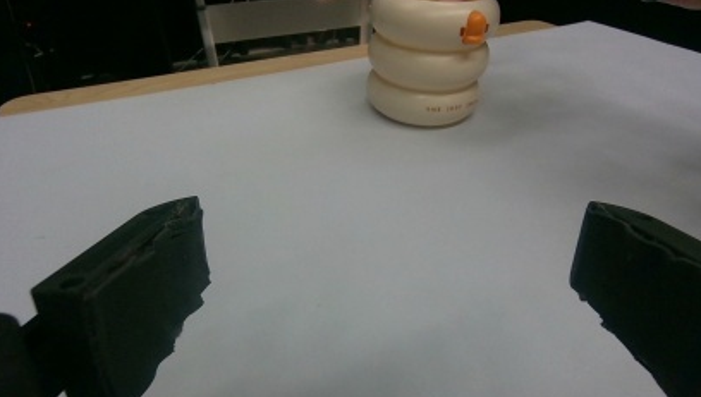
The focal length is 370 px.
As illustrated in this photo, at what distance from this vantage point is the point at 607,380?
161 millimetres

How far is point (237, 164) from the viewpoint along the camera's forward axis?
27.8 cm

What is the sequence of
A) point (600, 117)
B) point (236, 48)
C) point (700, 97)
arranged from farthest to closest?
point (236, 48)
point (700, 97)
point (600, 117)

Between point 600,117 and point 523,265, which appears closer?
point 523,265

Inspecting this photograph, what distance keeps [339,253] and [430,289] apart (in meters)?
0.054

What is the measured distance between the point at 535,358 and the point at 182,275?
0.526 feet

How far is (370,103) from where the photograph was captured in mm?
358

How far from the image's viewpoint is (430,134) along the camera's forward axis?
1.034 feet

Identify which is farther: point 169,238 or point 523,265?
point 523,265

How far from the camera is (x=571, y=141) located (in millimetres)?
312

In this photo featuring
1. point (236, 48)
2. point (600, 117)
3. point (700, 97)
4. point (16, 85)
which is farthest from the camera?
point (236, 48)

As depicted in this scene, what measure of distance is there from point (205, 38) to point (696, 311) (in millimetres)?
1755

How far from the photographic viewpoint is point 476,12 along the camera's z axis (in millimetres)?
265

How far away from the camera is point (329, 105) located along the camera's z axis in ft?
1.160

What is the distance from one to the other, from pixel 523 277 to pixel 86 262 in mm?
200

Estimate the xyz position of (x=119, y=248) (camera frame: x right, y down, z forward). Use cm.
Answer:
(-4.0, 0.9, 6.5)

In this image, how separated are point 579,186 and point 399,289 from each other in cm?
16.6

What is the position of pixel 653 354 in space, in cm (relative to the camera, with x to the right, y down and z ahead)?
(5.7, 2.9, 6.8)

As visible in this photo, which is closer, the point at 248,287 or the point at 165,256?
the point at 165,256

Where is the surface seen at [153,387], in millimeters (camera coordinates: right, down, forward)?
(-82, 79, 155)

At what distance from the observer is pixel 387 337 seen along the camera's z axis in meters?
0.175

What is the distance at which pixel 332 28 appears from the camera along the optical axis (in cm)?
181.2

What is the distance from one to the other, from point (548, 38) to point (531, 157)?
1.085ft
